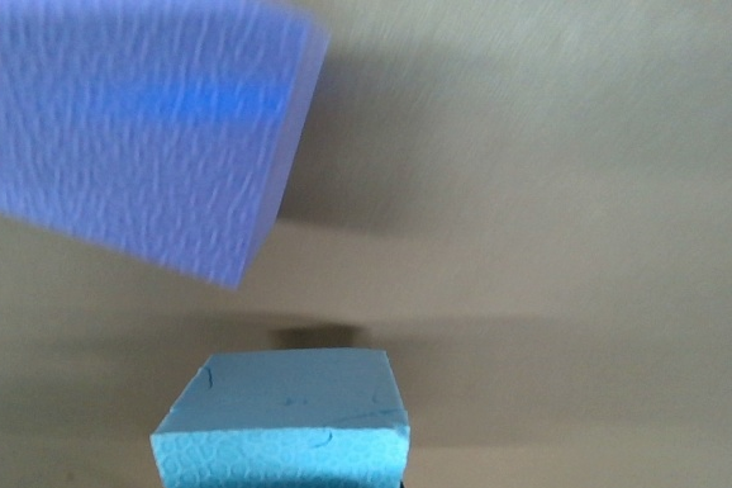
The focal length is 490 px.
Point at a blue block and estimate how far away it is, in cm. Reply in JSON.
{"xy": [280, 449], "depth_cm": 10.8}
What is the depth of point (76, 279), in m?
0.201
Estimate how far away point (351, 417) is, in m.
0.112
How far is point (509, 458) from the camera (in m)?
0.228
